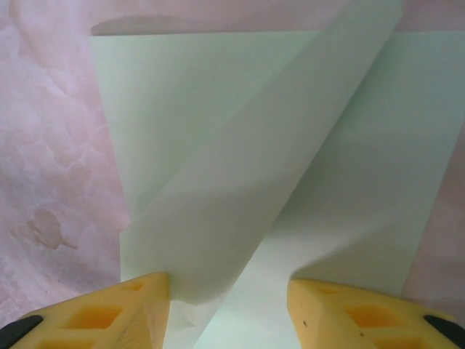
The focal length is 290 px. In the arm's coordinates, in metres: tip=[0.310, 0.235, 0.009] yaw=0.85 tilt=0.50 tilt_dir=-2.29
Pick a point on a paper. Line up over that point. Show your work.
Paper: at (349, 227)
Spot straight below the gripper: (237, 280)
Gap right in the picture ≈ 0.030 m
Gap up in the picture ≈ 0.031 m
Picture right, in the arm's axes = (cos(yaw), sin(yaw)) = (cos(0.85), sin(0.85)) = (0.660, 0.751)
Picture up, in the arm's axes = (-sin(yaw), cos(yaw)) = (-0.751, 0.660)
Move = gap right * picture right + gap up * picture up = 0.030 * (0.660, 0.751) + 0.031 * (-0.751, 0.660) = (-0.003, 0.043) m
New position = tip + move = (0.310, 0.235) + (-0.003, 0.043) = (0.307, 0.278) m
Distance to move = sqrt((-0.003)^2 + 0.043^2) = 0.043 m
Already lined up (within 0.02 m)? 0.043 >= 0.02, so no
